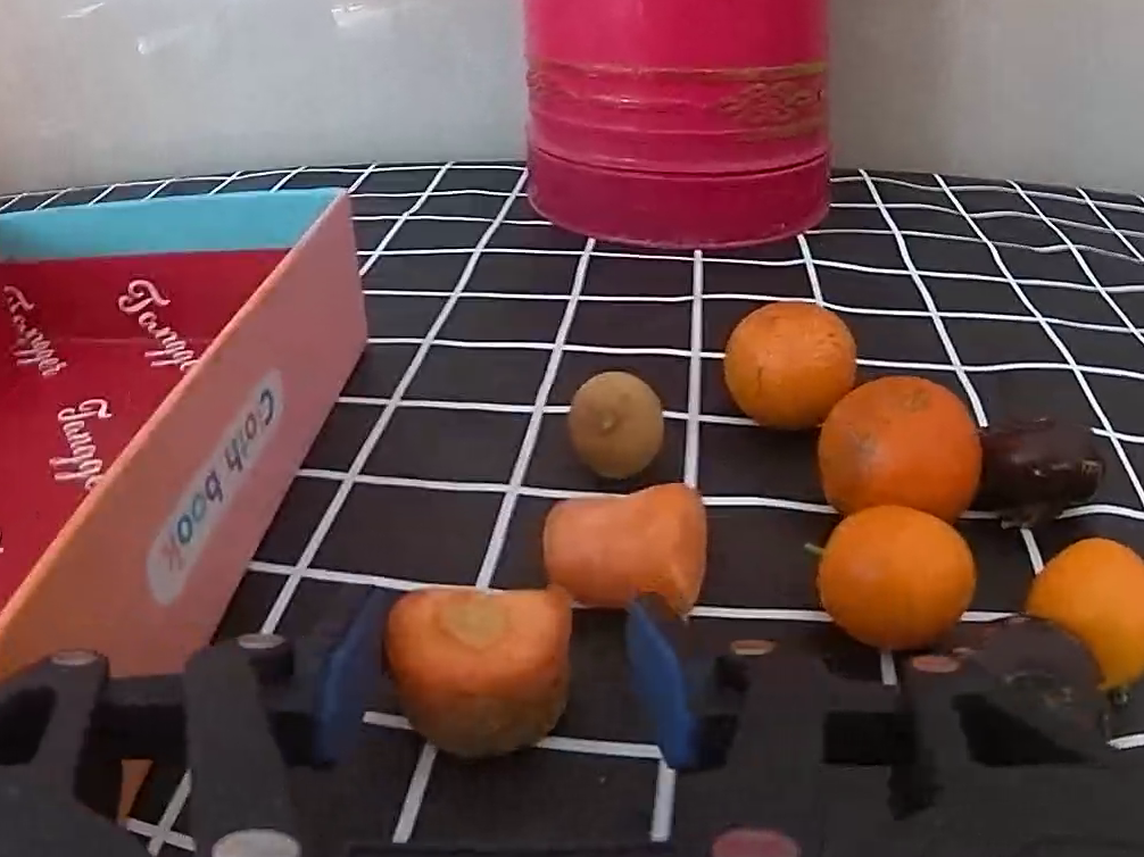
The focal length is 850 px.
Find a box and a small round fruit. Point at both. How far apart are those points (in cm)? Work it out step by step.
Box: pixel (65, 425), depth: about 25.3 cm
Small round fruit: pixel (792, 354), depth: about 21.7 cm
Difference in the image plane: about 22.3 cm
Depth difference = 25.3 - 21.7 = 3.6 cm
Total distance = sqrt(difference in the image plane^2 + depth difference^2) = sqrt(22.3^2 + 3.6^2) = 22.6 cm
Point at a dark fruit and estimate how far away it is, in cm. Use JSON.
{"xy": [1044, 466], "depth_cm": 17.6}
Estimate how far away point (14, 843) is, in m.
0.051
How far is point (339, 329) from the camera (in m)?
0.256
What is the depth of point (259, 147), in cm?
50.4
